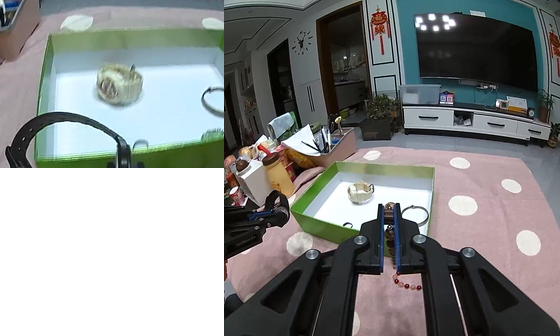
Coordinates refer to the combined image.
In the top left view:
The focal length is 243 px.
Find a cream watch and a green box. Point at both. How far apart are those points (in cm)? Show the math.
Cream watch: at (120, 84), depth ≈ 30.2 cm
Green box: at (203, 159), depth ≈ 22.4 cm
Difference across the image ≈ 11.4 cm
Depth difference = 30.2 − 22.4 = 7.8 cm
Total distance = √(difference across the image² + depth difference²) = √(11.4² + 7.8²) = 13.8 cm
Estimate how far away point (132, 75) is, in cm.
34.7
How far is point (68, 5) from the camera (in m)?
1.605
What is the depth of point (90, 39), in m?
0.334
